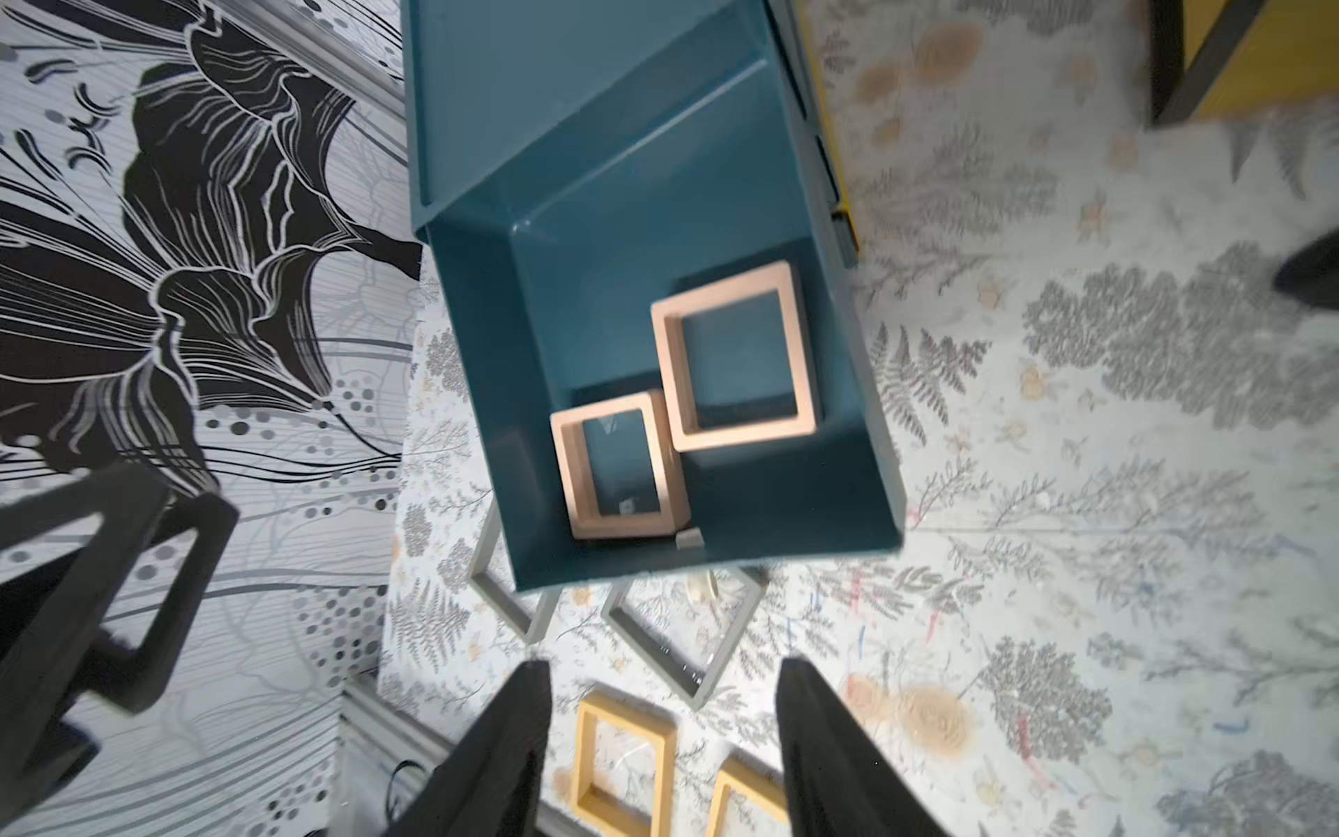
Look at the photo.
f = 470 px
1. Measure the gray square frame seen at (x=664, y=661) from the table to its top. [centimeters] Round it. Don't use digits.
Two centimetres.
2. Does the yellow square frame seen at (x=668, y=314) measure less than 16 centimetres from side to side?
Yes.
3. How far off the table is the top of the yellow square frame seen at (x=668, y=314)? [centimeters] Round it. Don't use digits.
Sixteen centimetres.
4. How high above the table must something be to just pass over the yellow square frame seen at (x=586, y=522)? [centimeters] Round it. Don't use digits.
Fifteen centimetres.
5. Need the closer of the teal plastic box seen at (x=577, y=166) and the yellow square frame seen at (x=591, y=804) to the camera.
The teal plastic box.
